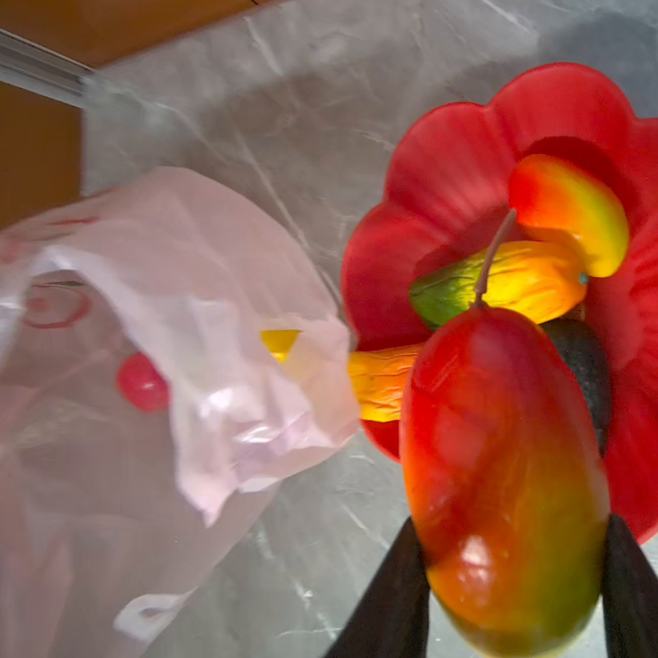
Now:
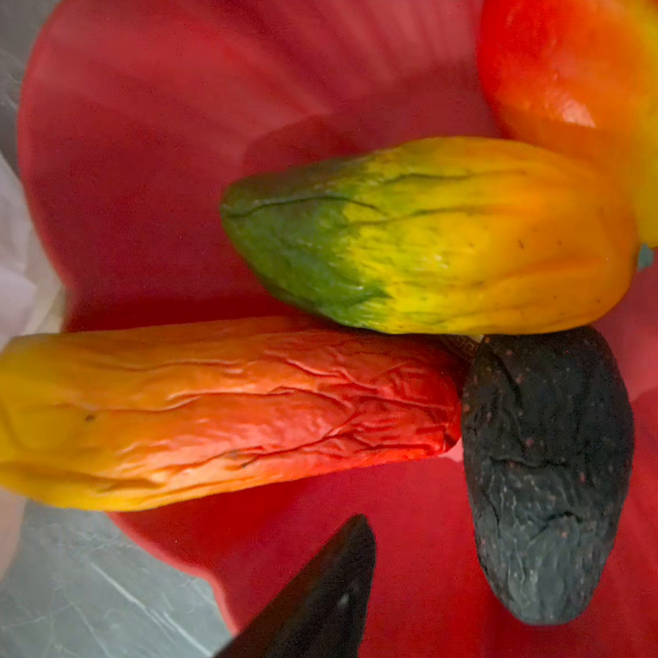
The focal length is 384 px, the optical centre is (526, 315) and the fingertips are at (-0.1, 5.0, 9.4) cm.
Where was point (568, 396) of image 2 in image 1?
[561, 350]
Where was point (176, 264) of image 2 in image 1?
[393, 321]
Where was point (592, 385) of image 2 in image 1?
[574, 344]
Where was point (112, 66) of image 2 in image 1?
[369, 242]
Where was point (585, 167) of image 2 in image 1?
[553, 246]
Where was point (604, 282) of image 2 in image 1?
[563, 294]
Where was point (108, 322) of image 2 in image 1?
[371, 346]
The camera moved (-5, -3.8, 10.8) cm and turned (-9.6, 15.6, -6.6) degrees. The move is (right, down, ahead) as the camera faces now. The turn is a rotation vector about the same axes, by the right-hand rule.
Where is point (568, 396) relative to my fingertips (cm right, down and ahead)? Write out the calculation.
Match in image 1: (561, 350)
Lens distortion: small
Without the rotation = (561, 350) rotated by (9.6, -15.6, 6.6) degrees = (455, 283)
Shift in x = 455 - 568 = -113 px
Pixels from centre = 455 - 526 = -71 px
Depth = (focal length * move right - pixels from centre * move ahead) / shift = (384 * (-5) - (-71) * 10.8) / (-113) = (-1920 - (-766.8)) / (-113) = -1153.2 / (-113) = 10.2 cm
Right of the camera ≈ 1.1 cm
Down from the camera ≈ 2.0 cm
Offset = (right, down, depth) - fingertips = (1.1, 2.0, 10.2) - (-0.1, 5.0, 9.4) = (1.2, -3.0, 0.8) cm
Between the fingers? no
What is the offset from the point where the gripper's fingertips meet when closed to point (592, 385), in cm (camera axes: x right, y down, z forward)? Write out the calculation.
Match in image 1: (574, 344)
Lens distortion: small
Without the rotation = (574, 344) rotated by (9.6, -15.6, 6.6) degrees = (469, 278)
Shift in x = 469 - 592 = -123 px
Pixels from centre = 469 - 526 = -57 px
Depth = (focal length * move right - pixels from centre * move ahead) / shift = (384 * (-5) - (-57) * 10.8) / (-123) = (-1920 - (-615.6)) / (-123) = -1304.4 / (-123) = 10.6 cm
Right of the camera = (x - centre x) * depth / focal length = (592 - 526) * 10.6 / 384 = 1.8 cm
Down from the camera = (y - centre y) * depth / focal length = (385 - 315) * 10.6 / 384 = 1.9 cm
Offset = (right, down, depth) - fingertips = (1.8, 1.9, 10.6) - (-0.1, 5.0, 9.4) = (1.9, -3.1, 1.2) cm
Between the fingers? no
